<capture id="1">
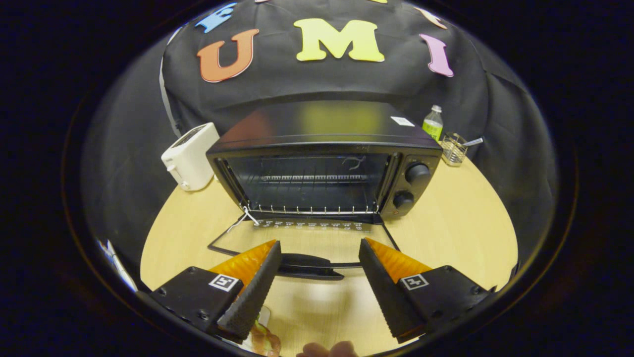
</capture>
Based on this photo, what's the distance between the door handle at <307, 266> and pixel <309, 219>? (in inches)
4.3
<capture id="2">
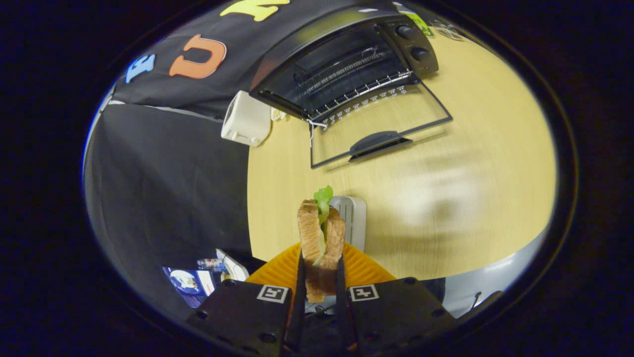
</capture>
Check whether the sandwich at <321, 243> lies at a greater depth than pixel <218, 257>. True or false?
false
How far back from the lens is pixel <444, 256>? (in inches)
5.7
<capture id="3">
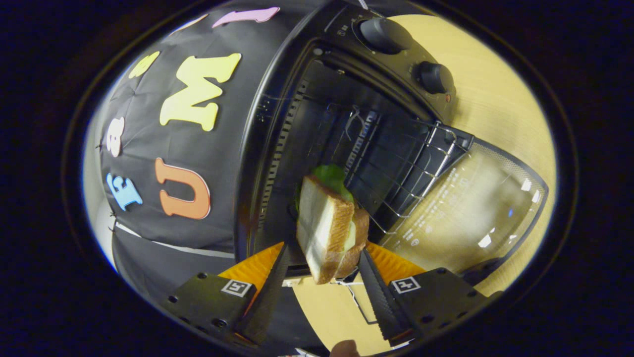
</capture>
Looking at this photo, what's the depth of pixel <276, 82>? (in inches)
2.5
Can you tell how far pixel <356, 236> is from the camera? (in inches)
4.5
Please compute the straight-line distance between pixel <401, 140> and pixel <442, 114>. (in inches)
2.5
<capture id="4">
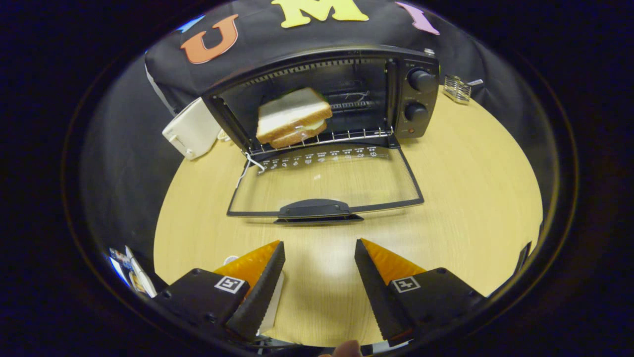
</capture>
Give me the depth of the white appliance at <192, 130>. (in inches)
11.7
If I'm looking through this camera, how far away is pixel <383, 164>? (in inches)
9.4
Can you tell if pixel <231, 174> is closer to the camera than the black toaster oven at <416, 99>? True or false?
false
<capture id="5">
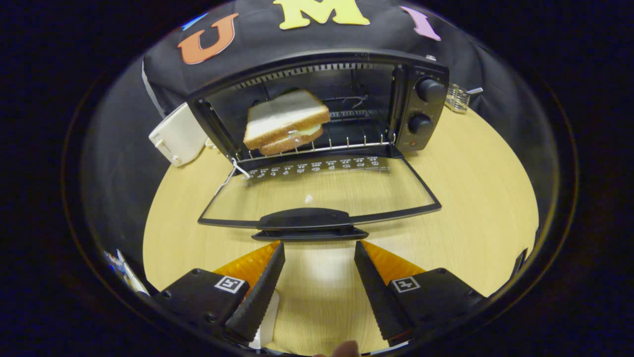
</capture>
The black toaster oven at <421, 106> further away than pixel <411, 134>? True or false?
false
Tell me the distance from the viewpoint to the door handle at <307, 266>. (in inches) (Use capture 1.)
8.6
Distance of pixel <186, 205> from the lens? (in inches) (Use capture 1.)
13.5
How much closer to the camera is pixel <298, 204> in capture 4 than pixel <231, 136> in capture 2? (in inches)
9.8
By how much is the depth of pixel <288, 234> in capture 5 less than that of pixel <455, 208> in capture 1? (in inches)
4.9
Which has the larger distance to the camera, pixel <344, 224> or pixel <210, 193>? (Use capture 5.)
pixel <210, 193>
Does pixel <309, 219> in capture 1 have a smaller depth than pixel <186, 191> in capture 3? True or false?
true
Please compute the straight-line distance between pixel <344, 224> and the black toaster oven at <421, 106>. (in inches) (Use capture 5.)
7.3
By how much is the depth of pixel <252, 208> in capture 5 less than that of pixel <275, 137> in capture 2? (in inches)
11.2
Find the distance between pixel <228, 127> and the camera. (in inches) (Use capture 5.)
7.9
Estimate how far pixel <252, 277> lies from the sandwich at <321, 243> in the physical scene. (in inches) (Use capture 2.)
2.3
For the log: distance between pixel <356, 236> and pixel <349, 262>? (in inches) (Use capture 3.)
1.2
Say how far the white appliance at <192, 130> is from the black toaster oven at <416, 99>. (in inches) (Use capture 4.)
19.5
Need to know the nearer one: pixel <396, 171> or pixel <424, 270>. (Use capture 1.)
pixel <424, 270>
